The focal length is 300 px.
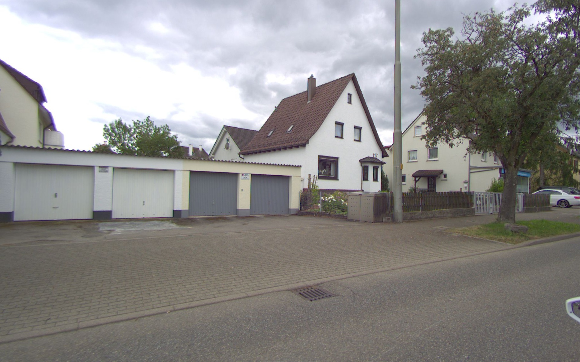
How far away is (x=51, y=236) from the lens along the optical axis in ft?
25.4

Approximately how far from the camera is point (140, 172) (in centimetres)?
1314

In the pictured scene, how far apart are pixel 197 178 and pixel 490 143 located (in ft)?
42.1

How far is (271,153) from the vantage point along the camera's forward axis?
2356cm

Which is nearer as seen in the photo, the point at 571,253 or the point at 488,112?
the point at 571,253

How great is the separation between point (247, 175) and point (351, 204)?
18.7 ft

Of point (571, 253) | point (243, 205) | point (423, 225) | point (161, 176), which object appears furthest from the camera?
point (243, 205)

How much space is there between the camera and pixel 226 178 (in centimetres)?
1516

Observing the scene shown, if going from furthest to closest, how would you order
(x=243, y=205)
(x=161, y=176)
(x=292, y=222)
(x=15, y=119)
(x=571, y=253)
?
(x=15, y=119) → (x=243, y=205) → (x=161, y=176) → (x=292, y=222) → (x=571, y=253)

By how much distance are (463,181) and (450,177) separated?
1.26 meters

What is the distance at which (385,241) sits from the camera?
7.89 meters

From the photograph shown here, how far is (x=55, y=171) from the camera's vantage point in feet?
38.0

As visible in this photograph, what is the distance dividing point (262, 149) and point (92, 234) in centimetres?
1646

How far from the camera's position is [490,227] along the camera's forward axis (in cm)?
1034

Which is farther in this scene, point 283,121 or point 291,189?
point 283,121

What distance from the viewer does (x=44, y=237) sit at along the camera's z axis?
750 centimetres

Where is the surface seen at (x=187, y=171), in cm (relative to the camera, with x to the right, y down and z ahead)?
(-493, -55, 1398)

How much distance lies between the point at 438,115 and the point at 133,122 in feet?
145

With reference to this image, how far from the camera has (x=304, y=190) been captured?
18.1 m

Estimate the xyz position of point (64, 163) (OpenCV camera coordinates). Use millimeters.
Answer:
(-8979, -762, 11734)

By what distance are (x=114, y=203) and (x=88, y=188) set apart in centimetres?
110

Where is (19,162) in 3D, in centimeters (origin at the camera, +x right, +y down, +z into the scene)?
(-1015, -75, 1108)
